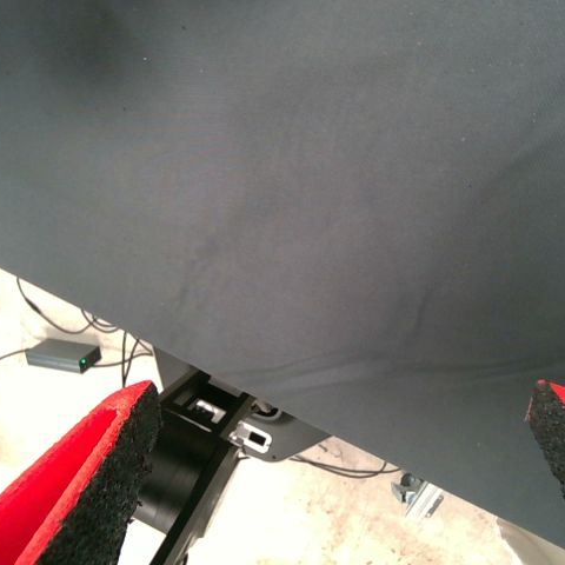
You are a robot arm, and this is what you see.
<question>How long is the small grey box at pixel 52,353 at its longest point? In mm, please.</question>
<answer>~227 mm.</answer>
